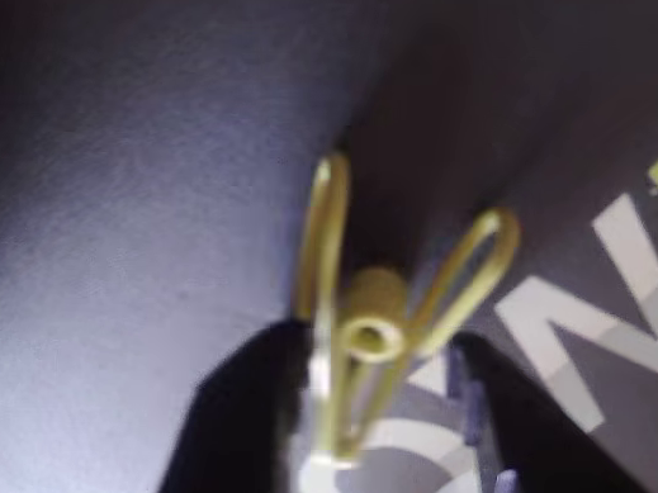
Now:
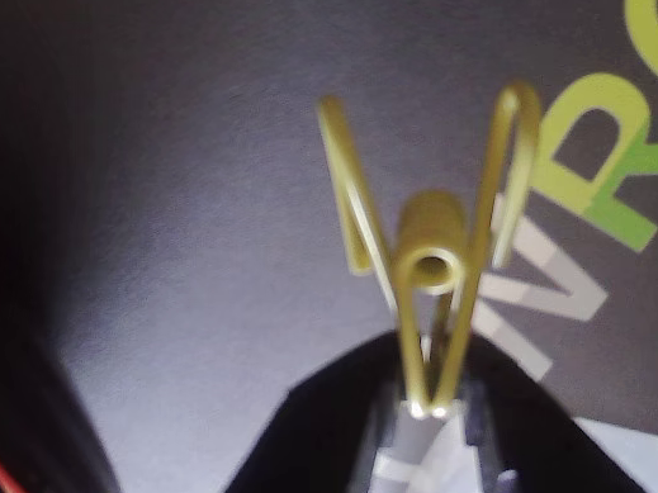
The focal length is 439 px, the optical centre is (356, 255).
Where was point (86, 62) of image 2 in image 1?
out of view
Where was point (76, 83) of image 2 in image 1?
out of view
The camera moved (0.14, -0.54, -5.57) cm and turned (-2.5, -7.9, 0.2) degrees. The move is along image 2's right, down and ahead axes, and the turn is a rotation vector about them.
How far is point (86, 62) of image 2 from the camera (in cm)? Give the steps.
Same point in image 1: out of view, so can't triangulate
Depth ≈ 12.2 cm
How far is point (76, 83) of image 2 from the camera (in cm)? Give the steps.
Same point in image 1: out of view, so can't triangulate
Depth ≈ 12.4 cm
